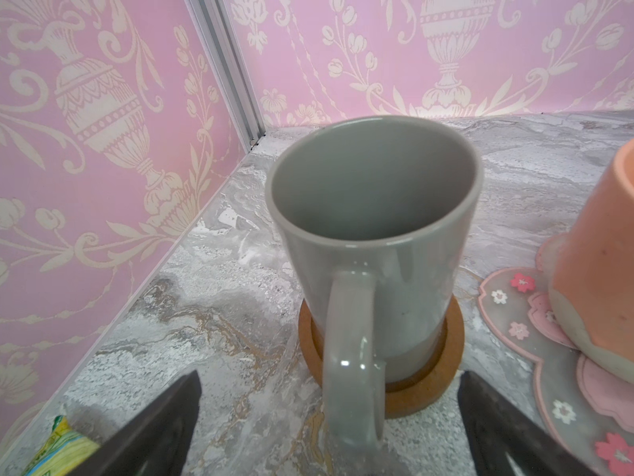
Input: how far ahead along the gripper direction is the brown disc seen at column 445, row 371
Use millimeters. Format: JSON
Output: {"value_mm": 40}
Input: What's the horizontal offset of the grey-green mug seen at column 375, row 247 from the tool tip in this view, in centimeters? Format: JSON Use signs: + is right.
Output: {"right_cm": 1.3}
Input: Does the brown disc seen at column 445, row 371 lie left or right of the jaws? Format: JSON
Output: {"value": "right"}
